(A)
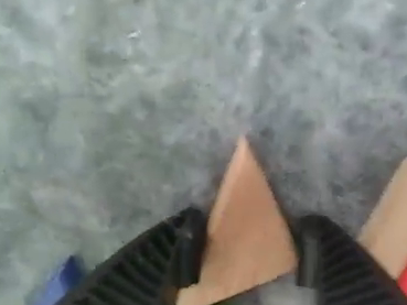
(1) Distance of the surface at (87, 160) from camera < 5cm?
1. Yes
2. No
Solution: 2.
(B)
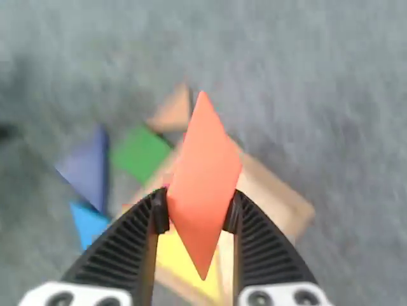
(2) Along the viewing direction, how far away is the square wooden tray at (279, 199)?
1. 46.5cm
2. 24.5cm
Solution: 2.
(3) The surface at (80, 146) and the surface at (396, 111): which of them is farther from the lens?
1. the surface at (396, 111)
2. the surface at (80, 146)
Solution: 1.
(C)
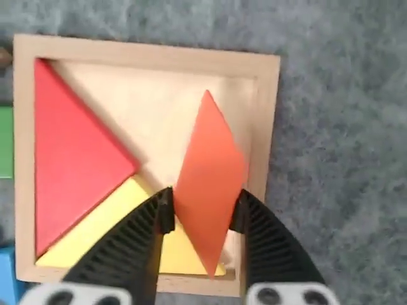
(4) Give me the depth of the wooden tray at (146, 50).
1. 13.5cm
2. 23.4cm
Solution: 1.
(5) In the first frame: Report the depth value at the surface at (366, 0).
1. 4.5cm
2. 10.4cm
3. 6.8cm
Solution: 2.
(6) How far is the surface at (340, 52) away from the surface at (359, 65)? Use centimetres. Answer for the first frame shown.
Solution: 0.5cm
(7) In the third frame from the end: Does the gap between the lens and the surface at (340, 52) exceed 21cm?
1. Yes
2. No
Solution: 2.
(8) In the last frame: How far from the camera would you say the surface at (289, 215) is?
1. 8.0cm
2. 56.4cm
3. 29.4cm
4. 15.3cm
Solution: 4.
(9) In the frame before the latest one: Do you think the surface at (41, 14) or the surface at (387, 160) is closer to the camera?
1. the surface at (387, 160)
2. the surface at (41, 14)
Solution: 2.
